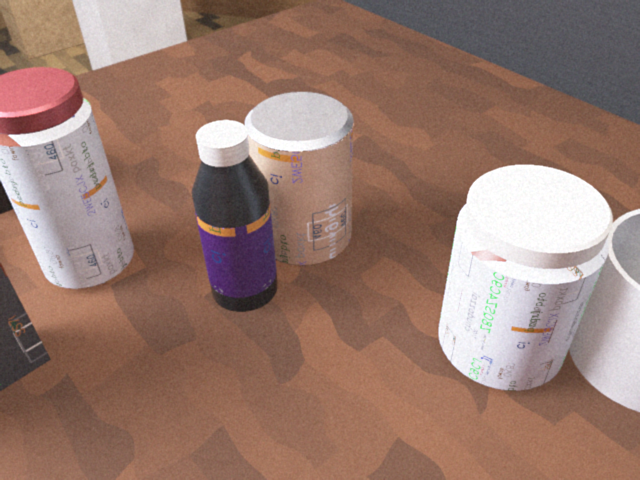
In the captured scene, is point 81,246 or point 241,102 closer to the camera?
point 81,246

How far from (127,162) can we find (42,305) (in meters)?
0.181

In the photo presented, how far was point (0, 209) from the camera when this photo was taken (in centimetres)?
50.4

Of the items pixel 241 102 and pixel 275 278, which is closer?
pixel 275 278

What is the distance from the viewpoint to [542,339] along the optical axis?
1.077 ft

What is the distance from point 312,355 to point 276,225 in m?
0.097

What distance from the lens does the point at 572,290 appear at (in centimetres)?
30.5

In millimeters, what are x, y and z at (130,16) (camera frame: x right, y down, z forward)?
(-611, -720, 1922)

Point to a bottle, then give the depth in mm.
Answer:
(234, 219), 363 mm

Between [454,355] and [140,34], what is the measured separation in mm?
1897

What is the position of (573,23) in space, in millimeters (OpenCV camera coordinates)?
(270, -230, 635)

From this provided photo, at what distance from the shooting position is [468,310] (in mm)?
338

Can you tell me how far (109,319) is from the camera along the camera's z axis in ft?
1.365

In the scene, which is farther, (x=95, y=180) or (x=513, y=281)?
(x=95, y=180)

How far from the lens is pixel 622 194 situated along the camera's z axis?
51.1cm

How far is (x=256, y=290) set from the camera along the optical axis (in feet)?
1.341

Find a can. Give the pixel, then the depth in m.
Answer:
(305,173), 0.391 m

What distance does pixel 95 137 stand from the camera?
1.265 ft

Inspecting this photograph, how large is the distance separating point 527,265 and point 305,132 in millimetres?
166
